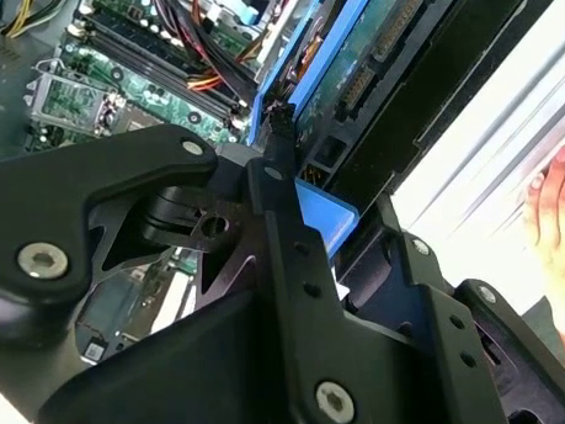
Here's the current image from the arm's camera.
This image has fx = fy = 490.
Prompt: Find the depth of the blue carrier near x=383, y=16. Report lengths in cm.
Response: 11.8 cm

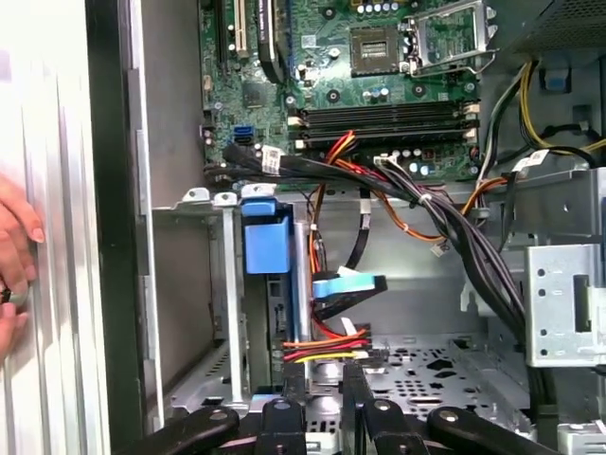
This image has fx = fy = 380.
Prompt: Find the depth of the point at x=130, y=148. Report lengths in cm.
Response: 19.3 cm

